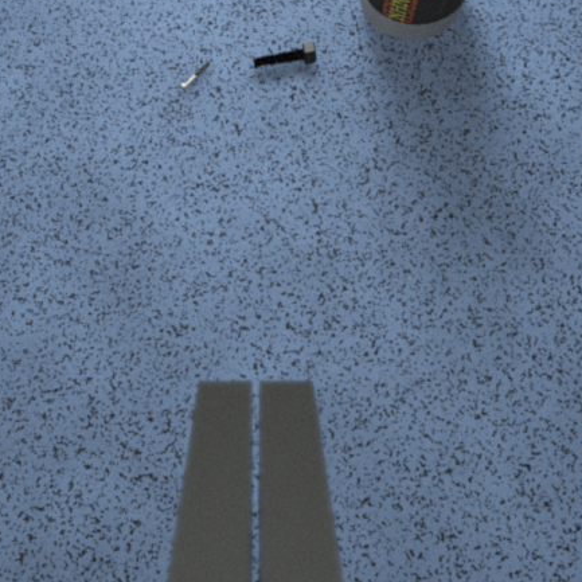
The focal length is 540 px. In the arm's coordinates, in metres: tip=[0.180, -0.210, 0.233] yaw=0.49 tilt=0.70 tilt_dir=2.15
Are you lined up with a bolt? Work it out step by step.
Bolt: pixel (194, 77)
Where the gripper would land if lowered vertically: (289, 417)
Gap right in the image ≈ -0.059 m
Gap up in the image ≈ 0.216 m
Image right, in the arm's axes = (cos(yaw), sin(yaw)) = (cos(0.49), sin(0.49)) = (0.882, 0.471)
Image up, in the arm's axes = (-sin(yaw), cos(yaw)) = (-0.471, 0.882)
Move = gap right * image right + gap up * image up = -0.059 * (0.882, 0.471) + 0.216 * (-0.471, 0.882) = (-0.154, 0.163) m
New position = tip + move = (0.180, -0.210) + (-0.154, 0.163) = (0.026, -0.047) m
Distance to move = sqrt((-0.154)^2 + 0.163^2) = 0.224 m
Lined up (within 0.02 m)? 0.224 >= 0.02, so no
